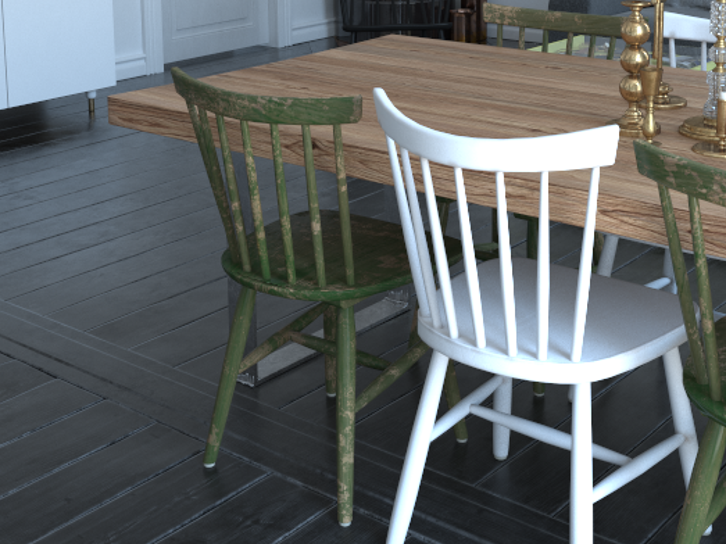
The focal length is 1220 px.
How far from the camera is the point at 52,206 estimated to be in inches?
169

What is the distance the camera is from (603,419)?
279 centimetres

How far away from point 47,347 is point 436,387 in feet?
4.27

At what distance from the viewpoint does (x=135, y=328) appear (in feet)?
10.8

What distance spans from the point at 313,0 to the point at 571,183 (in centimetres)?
573

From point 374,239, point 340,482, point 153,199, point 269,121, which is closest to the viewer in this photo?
point 269,121

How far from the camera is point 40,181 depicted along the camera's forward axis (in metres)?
4.59

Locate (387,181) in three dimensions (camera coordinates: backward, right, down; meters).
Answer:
(-2.18, 0.04, -0.16)

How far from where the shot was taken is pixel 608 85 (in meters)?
2.69

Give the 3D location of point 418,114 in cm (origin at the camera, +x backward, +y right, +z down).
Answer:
(-244, 11, -31)

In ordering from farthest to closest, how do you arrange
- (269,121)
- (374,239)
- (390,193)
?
(390,193) → (374,239) → (269,121)

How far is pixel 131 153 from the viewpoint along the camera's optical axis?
4955 millimetres

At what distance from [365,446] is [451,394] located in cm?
21

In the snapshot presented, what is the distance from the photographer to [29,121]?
5.50 metres

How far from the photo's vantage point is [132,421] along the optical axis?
9.18ft

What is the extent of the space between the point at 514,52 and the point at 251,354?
3.47 feet

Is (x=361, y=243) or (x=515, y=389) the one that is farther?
(x=515, y=389)

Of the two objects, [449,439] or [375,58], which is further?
[375,58]

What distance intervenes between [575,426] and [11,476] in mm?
1182

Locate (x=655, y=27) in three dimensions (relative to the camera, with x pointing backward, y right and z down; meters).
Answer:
(-2.44, 0.59, -0.49)

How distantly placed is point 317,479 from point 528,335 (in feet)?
2.16

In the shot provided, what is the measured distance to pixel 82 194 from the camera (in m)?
4.41

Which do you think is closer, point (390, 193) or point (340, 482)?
point (340, 482)
